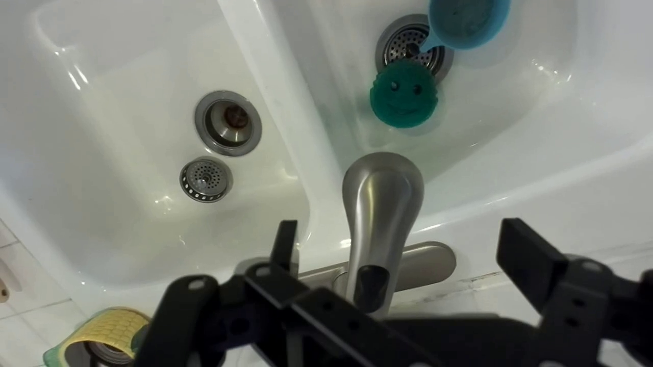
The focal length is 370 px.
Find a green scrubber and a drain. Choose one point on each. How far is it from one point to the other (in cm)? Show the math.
Green scrubber: pixel (402, 92), depth: about 54.7 cm
Drain: pixel (227, 120), depth: about 62.8 cm
Offset across the image: about 27.8 cm
Depth offset = 62.8 - 54.7 = 8.1 cm
Total distance = sqrt(offset across the image^2 + depth offset^2) = sqrt(27.8^2 + 8.1^2) = 29.0 cm
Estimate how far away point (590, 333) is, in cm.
8.1
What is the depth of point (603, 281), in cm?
10.9
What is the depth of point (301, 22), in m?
0.475
